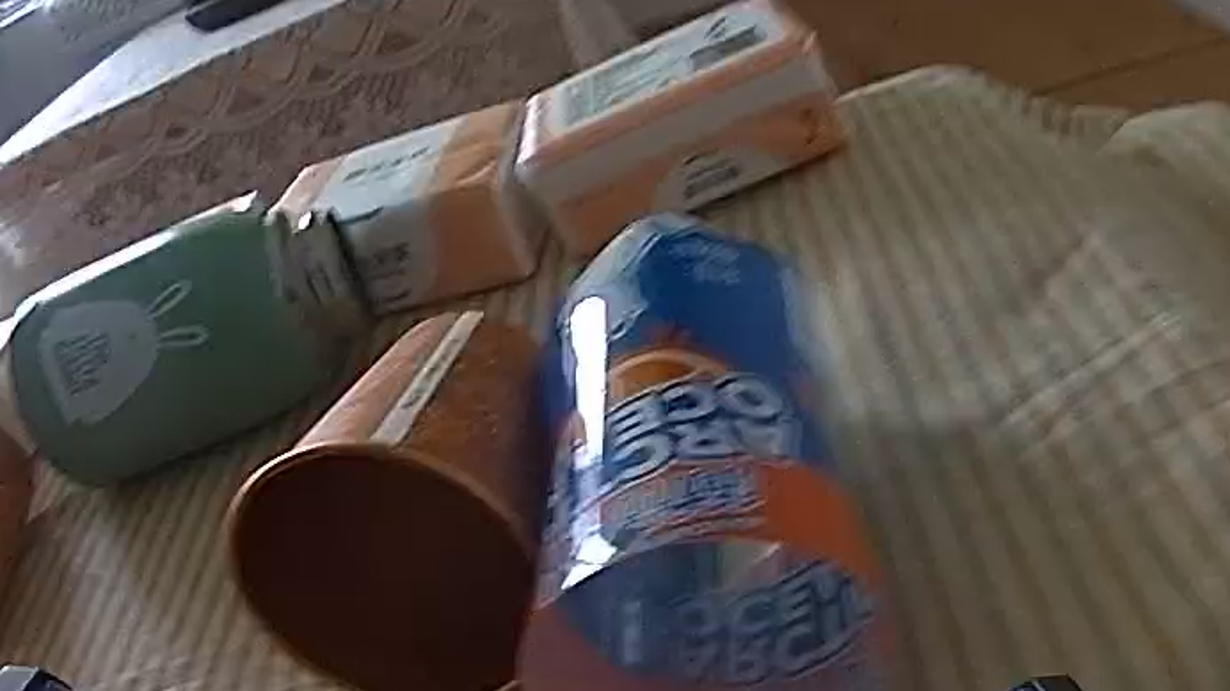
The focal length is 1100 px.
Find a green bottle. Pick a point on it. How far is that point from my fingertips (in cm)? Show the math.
Where the fingertips would meet: at (539, 666), depth ≈ 12.9 cm
Green bottle: at (205, 329), depth ≈ 35.1 cm
Forward = object depth - fingertip depth = 35.1 - 12.9 = 22.2 cm
Right of the fingertips ≈ -10.8 cm
Down from the fingertips ≈ -4.8 cm
Total distance = sqrt(forward^2 + right^2 + down^2) = sqrt(22.2^2 + (-10.8)^2 + (-4.8)^2) = 25.1 cm
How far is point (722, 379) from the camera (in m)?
0.21
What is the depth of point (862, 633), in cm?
18.6
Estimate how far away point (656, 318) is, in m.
0.23
